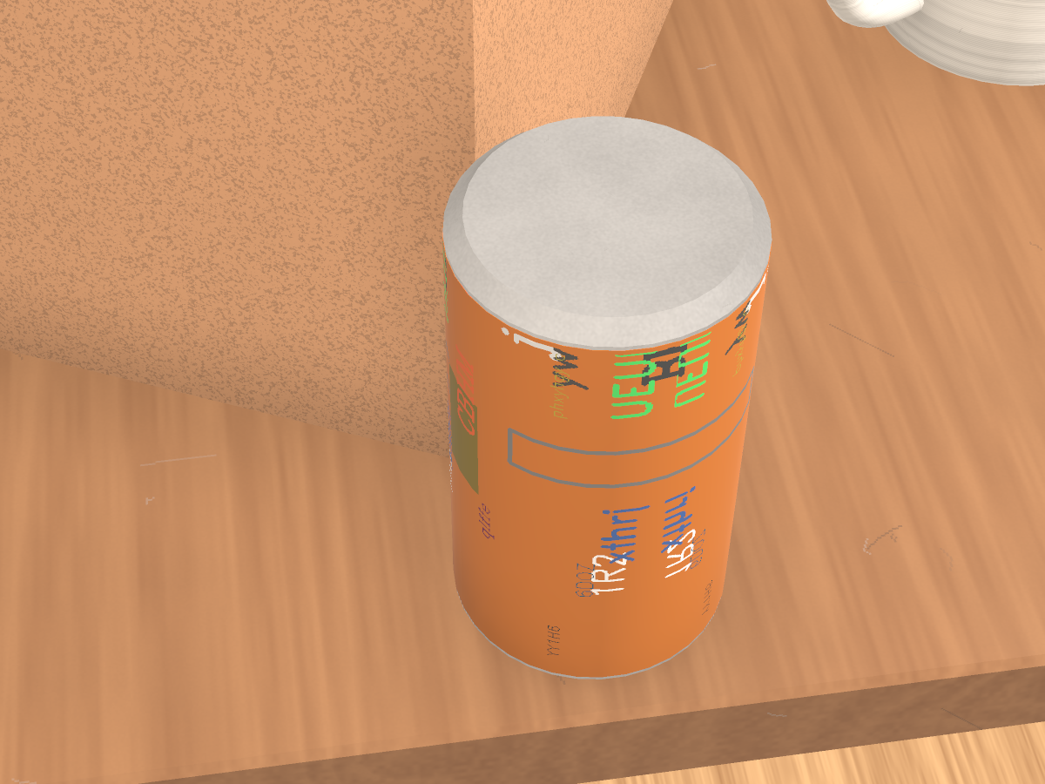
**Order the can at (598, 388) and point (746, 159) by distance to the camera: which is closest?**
Going with the can at (598, 388).

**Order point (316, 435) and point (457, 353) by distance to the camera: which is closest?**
Going with point (457, 353).

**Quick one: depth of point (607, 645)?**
Approximately 17.8 inches.

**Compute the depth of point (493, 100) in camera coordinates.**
I'd estimate 17.2 inches.

